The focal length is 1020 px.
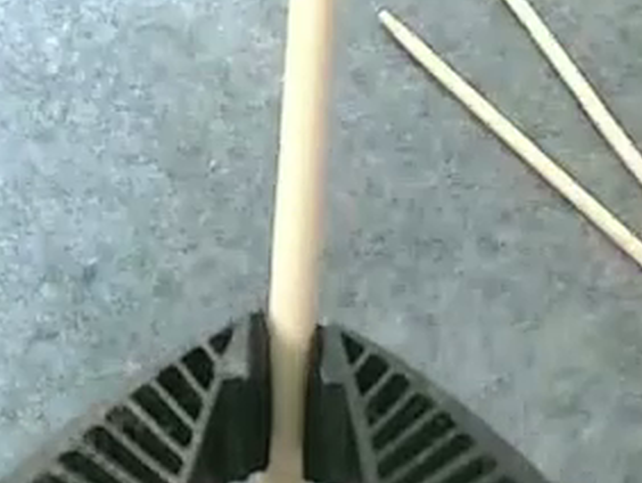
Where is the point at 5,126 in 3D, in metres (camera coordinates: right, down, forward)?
(-0.114, -0.042, 0.375)

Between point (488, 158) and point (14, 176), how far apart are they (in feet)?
0.546

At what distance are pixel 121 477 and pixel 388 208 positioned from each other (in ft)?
0.809

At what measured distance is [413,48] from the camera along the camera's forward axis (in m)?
0.362

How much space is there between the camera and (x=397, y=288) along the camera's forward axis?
13.17 inches

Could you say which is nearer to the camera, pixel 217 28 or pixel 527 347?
pixel 527 347

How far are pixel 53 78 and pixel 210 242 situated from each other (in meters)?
0.091

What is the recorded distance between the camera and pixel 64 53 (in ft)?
1.250

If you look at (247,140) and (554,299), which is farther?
(247,140)

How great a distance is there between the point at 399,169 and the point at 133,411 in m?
0.242

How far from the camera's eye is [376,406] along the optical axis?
12.1 cm

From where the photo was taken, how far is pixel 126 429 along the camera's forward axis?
113mm

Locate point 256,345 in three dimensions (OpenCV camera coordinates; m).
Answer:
(-0.008, 0.013, 0.134)

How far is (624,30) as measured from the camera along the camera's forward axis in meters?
0.354

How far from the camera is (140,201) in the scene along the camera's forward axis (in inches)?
14.06

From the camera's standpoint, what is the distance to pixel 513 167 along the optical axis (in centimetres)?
34.2

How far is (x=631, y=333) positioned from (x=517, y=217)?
5.2 cm

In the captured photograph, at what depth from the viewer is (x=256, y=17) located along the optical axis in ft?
1.232

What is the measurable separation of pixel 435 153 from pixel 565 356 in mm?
81

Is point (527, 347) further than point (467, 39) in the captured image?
No

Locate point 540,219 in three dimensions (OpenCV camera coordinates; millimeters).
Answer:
(72, -7, 335)
